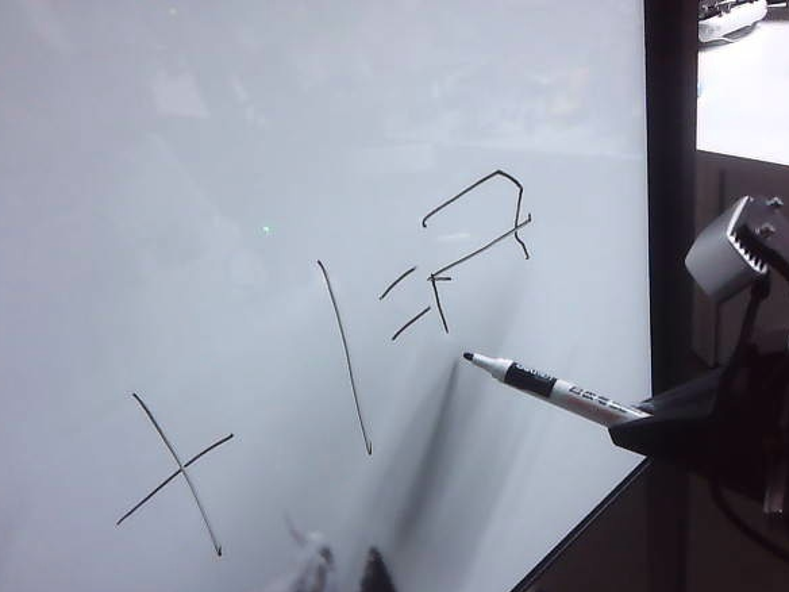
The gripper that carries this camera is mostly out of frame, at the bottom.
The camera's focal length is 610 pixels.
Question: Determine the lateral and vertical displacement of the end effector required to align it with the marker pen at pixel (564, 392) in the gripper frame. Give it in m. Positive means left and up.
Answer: [-0.094, -0.116]

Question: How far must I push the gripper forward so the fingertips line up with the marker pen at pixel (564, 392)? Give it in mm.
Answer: 214

